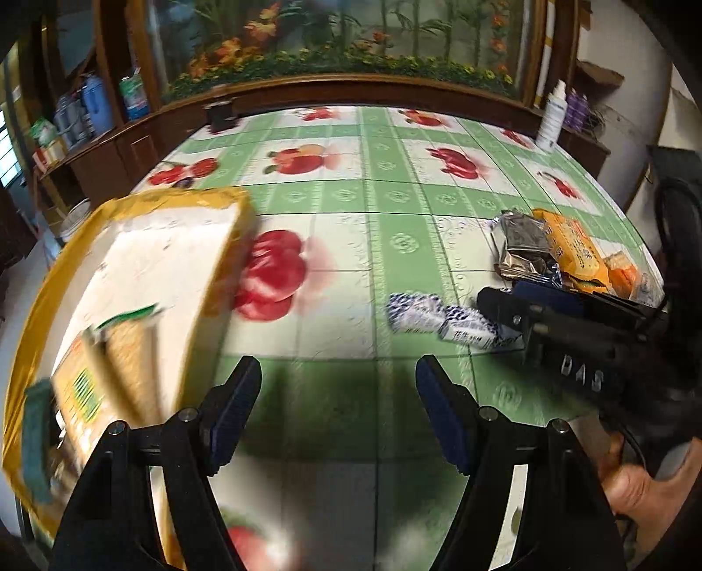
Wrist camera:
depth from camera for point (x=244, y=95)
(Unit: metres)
approx. 0.892 metres

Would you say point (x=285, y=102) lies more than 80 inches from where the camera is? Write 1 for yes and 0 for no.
0

